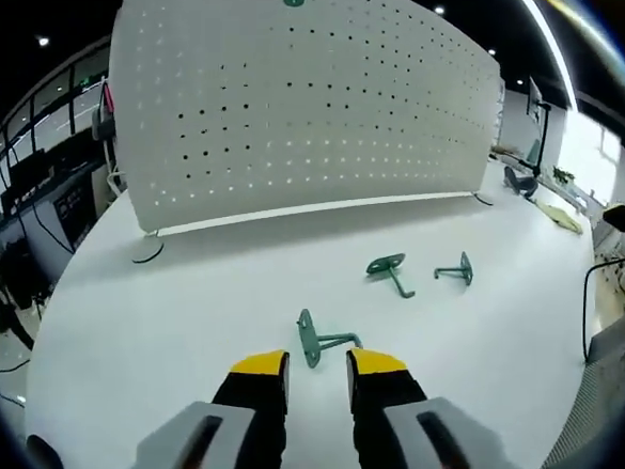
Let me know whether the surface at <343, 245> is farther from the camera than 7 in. Yep
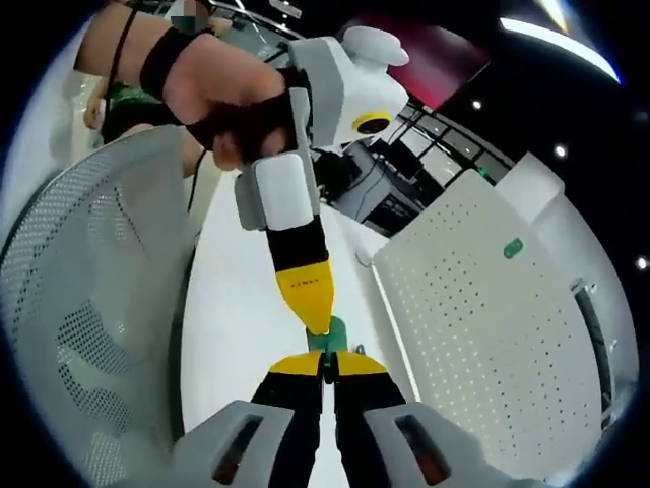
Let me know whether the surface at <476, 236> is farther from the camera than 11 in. Yep
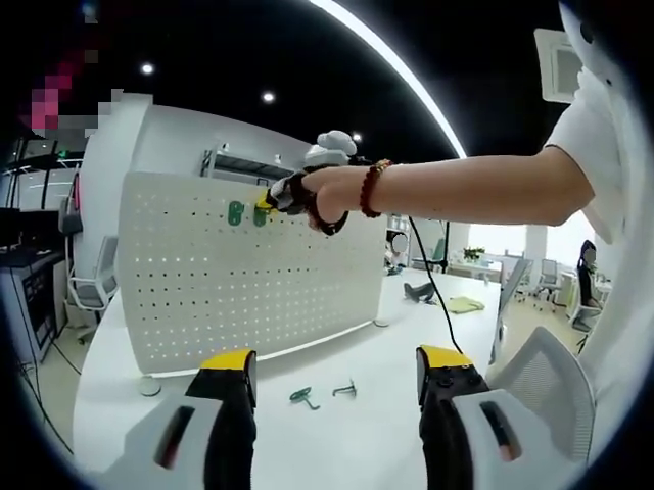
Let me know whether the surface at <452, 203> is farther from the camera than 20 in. Nope
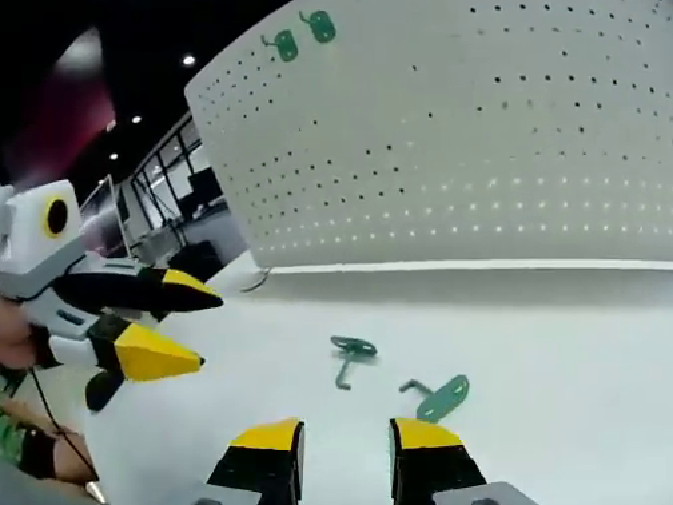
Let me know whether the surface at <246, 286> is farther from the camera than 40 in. Nope
